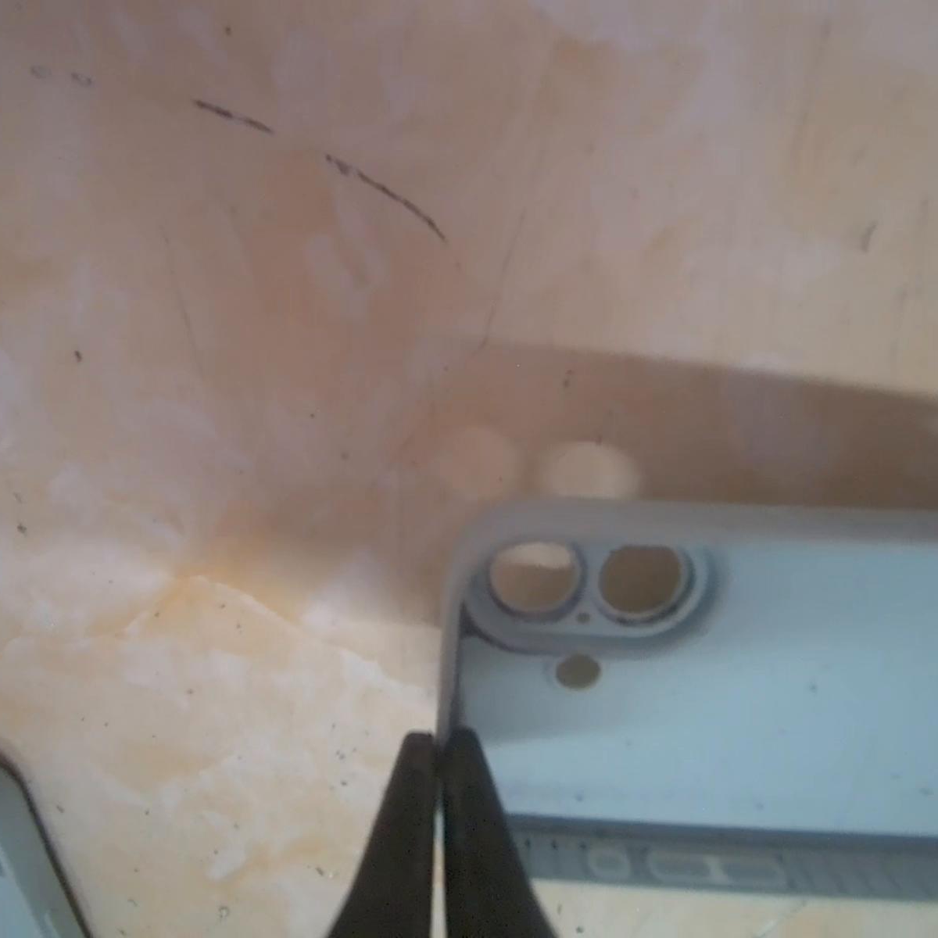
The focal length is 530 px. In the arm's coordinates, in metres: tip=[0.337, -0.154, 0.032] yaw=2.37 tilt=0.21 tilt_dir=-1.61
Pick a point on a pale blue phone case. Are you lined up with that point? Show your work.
Pale blue phone case: at (855, 690)
Spot straight below the gripper: (444, 708)
Error right in the picture ≈ 0.079 m
Error up in the picture ≈ 0.008 m
Picture right, in the arm's axes = (cos(yaw), sin(yaw)) = (cos(2.37), sin(2.37)) = (-0.717, 0.697)
Picture up, in the arm's axes = (-sin(yaw), cos(yaw)) = (-0.697, -0.717)
Move = error right × picture right + error up × picture up = 0.079 × (-0.717, 0.697) + 0.008 × (-0.697, -0.717) = (-0.062, 0.049) m
Goal = tip + move = (0.337, -0.154) + (-0.062, 0.049) = (0.275, -0.105) m
Length of the move = √((-0.062)² + 0.049²) = 0.079 m
Lined up (within 0.02 m)? 0.079 ≥ 0.02, so no
